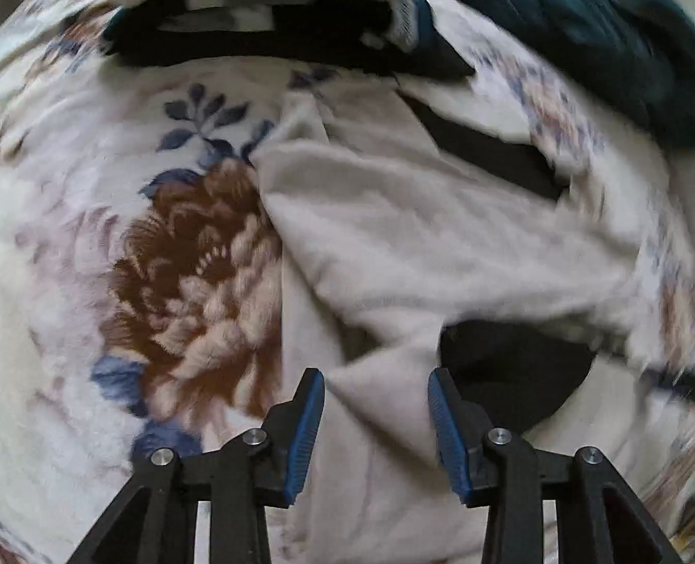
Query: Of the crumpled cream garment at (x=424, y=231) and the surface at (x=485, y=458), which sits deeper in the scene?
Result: the crumpled cream garment at (x=424, y=231)
